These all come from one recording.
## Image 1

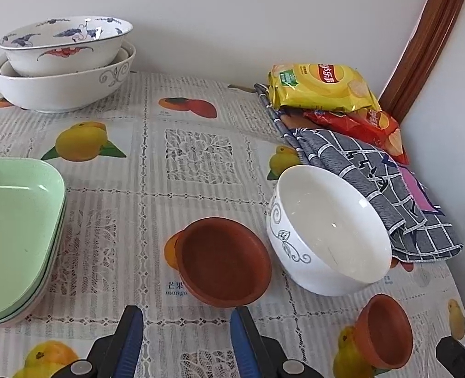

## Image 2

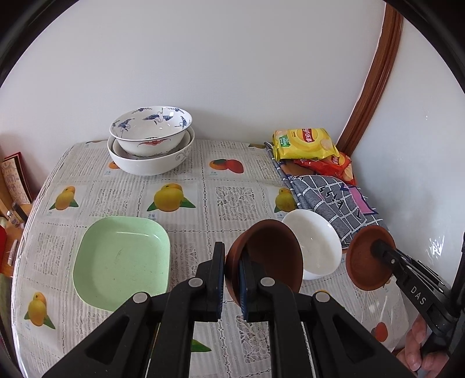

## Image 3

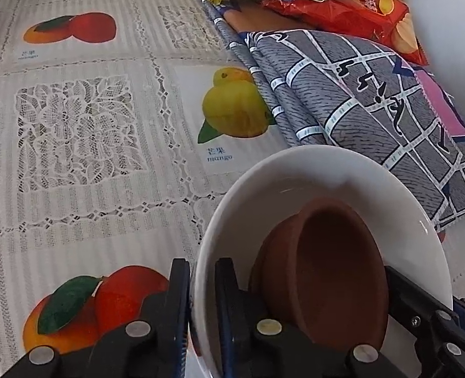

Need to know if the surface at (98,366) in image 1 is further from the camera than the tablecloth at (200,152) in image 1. No
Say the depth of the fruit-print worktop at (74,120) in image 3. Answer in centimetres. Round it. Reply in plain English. It's roughly 18 centimeters from the lens.
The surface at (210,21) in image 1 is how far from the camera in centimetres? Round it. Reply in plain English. Close to 43 centimeters.
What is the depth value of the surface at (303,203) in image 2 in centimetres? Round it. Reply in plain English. 36 centimeters or so.
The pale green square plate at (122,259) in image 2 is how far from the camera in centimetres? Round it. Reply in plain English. It's roughly 22 centimeters from the lens.
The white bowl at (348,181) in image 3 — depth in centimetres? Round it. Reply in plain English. The depth is 14 centimeters.
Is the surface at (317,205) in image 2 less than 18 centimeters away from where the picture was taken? No
